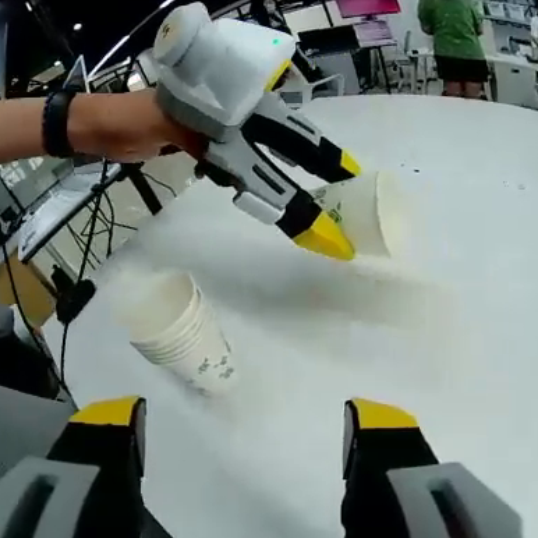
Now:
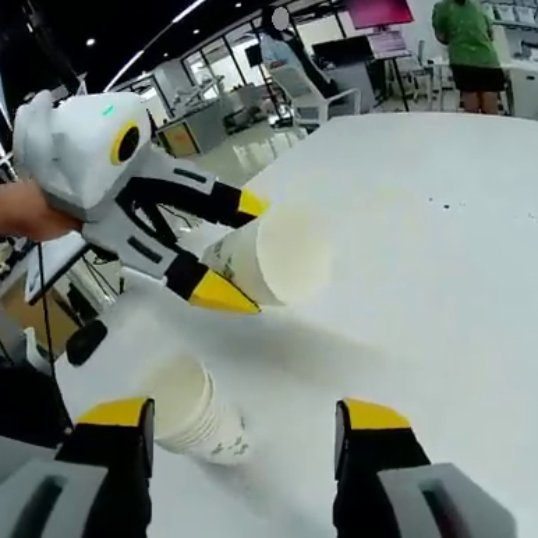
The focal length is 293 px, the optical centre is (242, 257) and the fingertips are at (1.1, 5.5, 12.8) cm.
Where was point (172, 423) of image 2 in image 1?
[155, 330]
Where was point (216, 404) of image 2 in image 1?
[203, 313]
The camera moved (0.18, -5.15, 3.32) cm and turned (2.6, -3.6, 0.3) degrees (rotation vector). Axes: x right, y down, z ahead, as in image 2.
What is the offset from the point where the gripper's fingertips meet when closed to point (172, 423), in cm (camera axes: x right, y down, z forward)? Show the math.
Match in image 1: (155, 330)
Lens distortion: too large to triangulate
Depth ≈ 17.2 cm
Right of the camera ≈ -4.8 cm
Down from the camera ≈ 11.2 cm
From the fingertips = (right, down, depth) − fingertips = (-4.8, 11.2, 17.2) − (1.1, 5.5, 12.8) = (-5.9, 5.7, 4.4) cm
Between the fingers? no
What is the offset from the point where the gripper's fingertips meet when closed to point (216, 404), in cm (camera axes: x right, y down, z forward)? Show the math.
Match in image 1: (203, 313)
Lens distortion: too large to triangulate
Depth ≈ 19.0 cm
Right of the camera ≈ -1.9 cm
Down from the camera ≈ 10.5 cm
From the fingertips = (right, down, depth) − fingertips = (-1.9, 10.5, 19.0) − (1.1, 5.5, 12.8) = (-3.0, 5.0, 6.2) cm
Between the fingers? no
